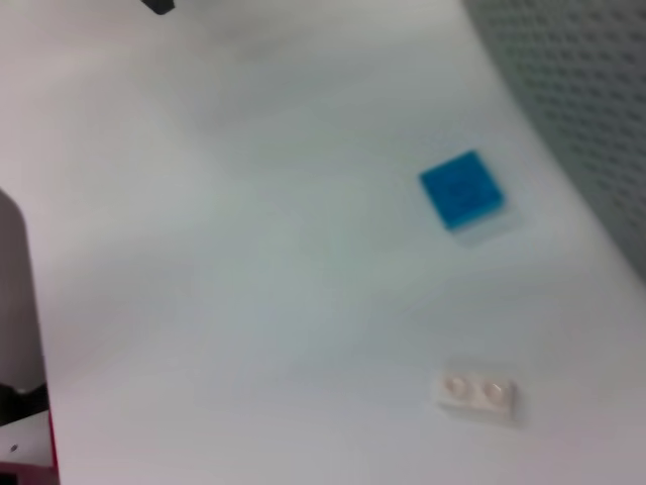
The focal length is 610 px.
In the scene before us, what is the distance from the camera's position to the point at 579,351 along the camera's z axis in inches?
11.11

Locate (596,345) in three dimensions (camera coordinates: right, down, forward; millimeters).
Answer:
(122, 46, 282)

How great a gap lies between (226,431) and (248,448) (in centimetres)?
1.4

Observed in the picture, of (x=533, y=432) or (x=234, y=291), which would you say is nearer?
(x=533, y=432)

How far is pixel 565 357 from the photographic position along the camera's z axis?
11.11 inches

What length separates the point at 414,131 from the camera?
13.79 inches

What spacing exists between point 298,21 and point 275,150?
9.8 cm

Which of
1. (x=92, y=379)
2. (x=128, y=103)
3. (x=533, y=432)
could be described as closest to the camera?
(x=533, y=432)

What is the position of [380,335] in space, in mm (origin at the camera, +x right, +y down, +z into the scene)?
(25, 46, 303)

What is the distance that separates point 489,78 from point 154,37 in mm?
225

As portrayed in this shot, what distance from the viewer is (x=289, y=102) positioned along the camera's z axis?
376mm

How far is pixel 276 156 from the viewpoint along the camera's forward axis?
0.361m

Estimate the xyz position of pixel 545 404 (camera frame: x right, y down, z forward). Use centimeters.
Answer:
(9.6, 7.2, 27.5)

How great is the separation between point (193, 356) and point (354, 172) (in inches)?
5.25

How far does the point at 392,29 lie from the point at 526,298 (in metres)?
0.191

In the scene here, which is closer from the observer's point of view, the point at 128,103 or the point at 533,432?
the point at 533,432

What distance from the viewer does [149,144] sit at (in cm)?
38.2

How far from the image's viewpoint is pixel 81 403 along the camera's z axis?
12.54 inches

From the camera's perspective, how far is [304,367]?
11.95 inches

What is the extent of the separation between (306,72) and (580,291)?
0.207 m

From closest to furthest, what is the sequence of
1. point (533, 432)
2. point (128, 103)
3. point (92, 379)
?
point (533, 432)
point (92, 379)
point (128, 103)

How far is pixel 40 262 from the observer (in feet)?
1.182

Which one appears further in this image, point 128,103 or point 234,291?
point 128,103
